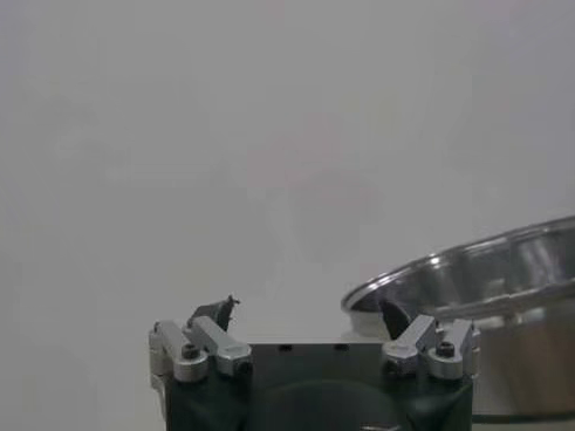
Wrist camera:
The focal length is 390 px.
Q1. is the spot at pixel column 507, row 403 closer than 0.1 meters to the camera
A1. no

Q2. depth of the spot at pixel column 40, row 172
Measure in m. Roughly is fine. Just the number.
A2. 0.63

Q3. checking depth order, the spot at pixel column 45, row 387 or the spot at pixel column 409, row 33 nearer the camera?
A3. spot at pixel column 45, row 387

Q4. Say the depth of the spot at pixel column 234, row 129. Measure in m. Roughly is fine. Just the number.
A4. 0.67

Q5. Camera-to-spot at pixel column 252, row 206 range? Measure in m. Roughly is fine. Just the number.
A5. 0.67

Q6. From where this photo was taken, how far away is the spot at pixel column 96, row 327? Measure in m. Roughly is fine. Just the number.
A6. 0.63

